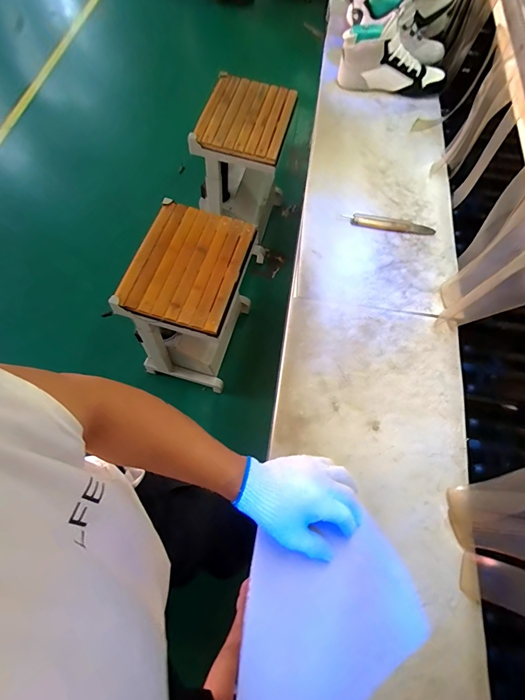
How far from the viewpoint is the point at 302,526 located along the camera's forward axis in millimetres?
449

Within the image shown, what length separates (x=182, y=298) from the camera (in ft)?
3.027

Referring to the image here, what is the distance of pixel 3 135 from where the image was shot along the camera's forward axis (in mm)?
1564

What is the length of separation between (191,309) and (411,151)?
2.096 feet

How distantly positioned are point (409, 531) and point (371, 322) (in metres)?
0.330

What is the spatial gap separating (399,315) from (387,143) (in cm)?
46.8

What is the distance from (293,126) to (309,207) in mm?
1616

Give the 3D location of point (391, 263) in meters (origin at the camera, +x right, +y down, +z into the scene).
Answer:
(0.248, -0.167, 0.692)

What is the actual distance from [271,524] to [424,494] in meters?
0.234

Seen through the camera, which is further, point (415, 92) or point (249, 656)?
point (415, 92)

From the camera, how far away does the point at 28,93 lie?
1.762 metres

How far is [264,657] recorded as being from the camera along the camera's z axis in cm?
43.8

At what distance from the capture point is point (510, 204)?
56.7 cm

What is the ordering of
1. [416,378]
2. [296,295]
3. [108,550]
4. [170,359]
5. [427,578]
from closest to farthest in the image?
[108,550]
[427,578]
[416,378]
[296,295]
[170,359]

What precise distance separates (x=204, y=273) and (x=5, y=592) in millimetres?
839

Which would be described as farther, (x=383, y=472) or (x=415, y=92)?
(x=415, y=92)

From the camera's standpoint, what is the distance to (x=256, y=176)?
4.777ft

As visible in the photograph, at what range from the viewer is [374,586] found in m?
0.473

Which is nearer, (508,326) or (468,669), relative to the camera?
(468,669)

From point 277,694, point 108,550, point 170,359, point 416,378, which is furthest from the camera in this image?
point 170,359

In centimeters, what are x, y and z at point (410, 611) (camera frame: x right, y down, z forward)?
(18.9, 33.5, 46.1)

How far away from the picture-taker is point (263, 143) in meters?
1.172

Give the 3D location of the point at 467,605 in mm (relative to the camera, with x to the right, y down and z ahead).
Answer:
(264, 330, 464)
